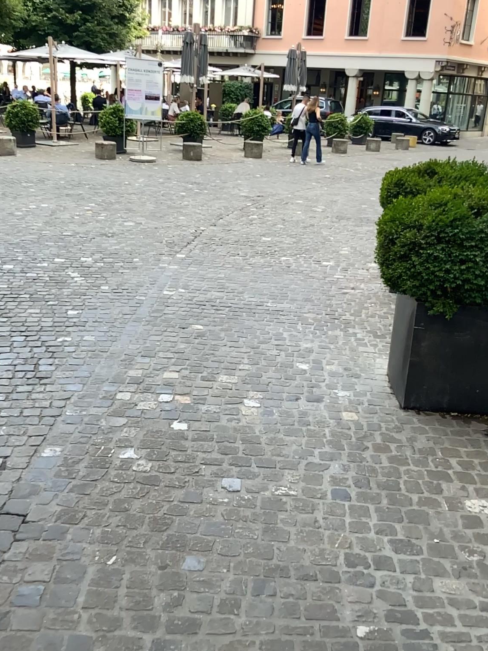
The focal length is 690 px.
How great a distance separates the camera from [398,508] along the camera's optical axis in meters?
2.70

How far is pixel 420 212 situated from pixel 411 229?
92 millimetres

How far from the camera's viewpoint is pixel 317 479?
9.53 feet

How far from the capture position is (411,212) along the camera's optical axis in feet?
11.6

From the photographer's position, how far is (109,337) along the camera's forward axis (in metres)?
4.57

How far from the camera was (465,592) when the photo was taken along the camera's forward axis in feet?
7.30

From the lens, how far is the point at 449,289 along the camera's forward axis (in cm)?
339

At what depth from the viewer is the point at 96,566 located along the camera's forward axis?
7.47ft

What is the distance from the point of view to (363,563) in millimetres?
2356

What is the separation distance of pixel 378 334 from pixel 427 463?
1832 millimetres

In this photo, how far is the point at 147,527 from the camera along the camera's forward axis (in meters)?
2.51

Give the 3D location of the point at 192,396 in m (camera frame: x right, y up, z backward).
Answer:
(-0.28, -0.38, -3.72)

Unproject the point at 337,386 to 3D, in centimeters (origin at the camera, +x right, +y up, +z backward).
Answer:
(53, -35, -393)

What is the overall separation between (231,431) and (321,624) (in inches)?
53.4

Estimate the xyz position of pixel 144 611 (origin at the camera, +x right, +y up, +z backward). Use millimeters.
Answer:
(-304, -872, -2080)

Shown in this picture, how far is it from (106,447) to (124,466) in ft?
0.67
